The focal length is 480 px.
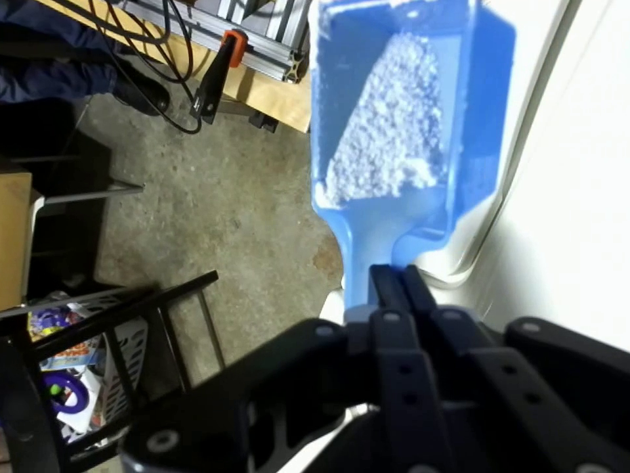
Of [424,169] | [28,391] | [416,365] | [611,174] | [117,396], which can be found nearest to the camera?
[416,365]

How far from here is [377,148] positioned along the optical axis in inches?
6.60

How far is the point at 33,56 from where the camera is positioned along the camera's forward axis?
1.313m

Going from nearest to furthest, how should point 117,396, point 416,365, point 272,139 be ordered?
point 416,365 < point 272,139 < point 117,396

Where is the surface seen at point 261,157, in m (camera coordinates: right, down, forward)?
(-0.169, -0.249, 1.511)

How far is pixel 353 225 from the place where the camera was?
0.563ft

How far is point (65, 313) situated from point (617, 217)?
181.0 cm

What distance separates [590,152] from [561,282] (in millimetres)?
94

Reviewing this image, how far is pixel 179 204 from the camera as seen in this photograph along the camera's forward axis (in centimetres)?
173.2

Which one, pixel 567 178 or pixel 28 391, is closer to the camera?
pixel 567 178

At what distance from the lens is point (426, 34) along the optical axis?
15.7cm

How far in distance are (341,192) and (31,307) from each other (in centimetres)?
164.4

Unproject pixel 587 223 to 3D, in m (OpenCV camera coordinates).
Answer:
(0.190, -0.009, 0.338)

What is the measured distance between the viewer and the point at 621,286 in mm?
334

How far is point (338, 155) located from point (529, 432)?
0.372 ft

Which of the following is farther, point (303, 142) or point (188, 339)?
point (188, 339)

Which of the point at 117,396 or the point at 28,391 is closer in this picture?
the point at 28,391

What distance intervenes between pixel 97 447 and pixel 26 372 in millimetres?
359

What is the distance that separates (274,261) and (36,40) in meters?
0.918

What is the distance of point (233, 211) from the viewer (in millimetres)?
1619

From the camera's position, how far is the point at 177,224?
176.0 cm

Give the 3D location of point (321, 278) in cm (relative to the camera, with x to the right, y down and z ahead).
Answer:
(1.9, 13.3, 150.8)

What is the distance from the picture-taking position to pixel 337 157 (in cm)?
17.1
